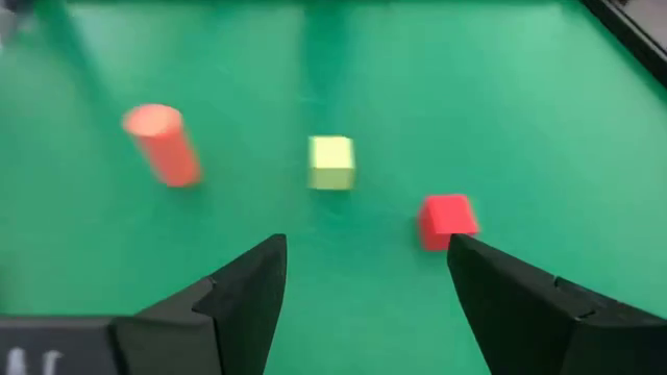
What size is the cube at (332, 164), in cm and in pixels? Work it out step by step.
Real size ≈ 4.1 cm
Edge pixels: (332, 135), (332, 189)
Size in pixels = 189 − 135 = 54 px
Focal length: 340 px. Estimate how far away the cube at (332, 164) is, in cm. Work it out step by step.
Distance = focal length × real size / size in pixels = 340 × 4.1 / 54 = 25.8 cm
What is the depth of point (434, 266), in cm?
23.6
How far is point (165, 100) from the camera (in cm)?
31.4
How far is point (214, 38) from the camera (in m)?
0.371
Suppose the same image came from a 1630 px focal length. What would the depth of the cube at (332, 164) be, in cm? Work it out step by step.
Distance = focal length × real size / size in pixels = 1630 × 4.1 / 54 = 123.8 cm
